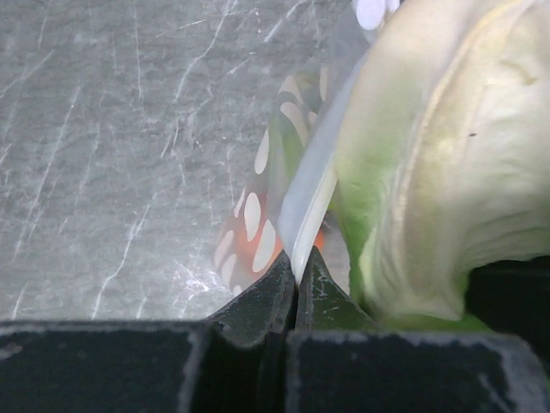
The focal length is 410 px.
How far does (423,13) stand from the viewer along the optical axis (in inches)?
3.59

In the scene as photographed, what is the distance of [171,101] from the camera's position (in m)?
0.406

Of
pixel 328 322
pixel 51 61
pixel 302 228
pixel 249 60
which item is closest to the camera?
pixel 328 322

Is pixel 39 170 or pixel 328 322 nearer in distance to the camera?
pixel 328 322

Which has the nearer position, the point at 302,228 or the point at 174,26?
the point at 302,228

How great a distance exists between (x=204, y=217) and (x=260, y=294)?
1.085 feet

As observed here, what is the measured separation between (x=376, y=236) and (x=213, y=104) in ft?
1.049

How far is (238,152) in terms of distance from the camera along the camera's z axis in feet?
1.329

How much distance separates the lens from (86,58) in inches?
16.15

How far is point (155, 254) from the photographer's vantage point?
435mm

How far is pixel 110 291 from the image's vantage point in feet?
1.471

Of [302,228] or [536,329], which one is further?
[302,228]

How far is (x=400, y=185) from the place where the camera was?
0.096 meters

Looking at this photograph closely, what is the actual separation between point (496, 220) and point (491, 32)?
4.0 cm

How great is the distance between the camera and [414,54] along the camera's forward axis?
0.092m

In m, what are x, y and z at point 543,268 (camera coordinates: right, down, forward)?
(0.059, 0.014, 0.083)

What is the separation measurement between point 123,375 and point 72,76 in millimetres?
445

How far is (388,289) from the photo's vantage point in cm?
10.9

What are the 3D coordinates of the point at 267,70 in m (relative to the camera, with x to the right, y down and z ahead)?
(-0.006, -0.128, 0.388)

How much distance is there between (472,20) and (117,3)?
0.395 meters

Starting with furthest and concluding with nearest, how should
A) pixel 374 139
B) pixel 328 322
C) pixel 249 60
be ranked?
1. pixel 249 60
2. pixel 374 139
3. pixel 328 322

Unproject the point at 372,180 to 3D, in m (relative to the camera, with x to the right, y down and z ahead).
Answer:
(0.027, -0.007, 0.110)

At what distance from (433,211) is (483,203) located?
0.011 metres
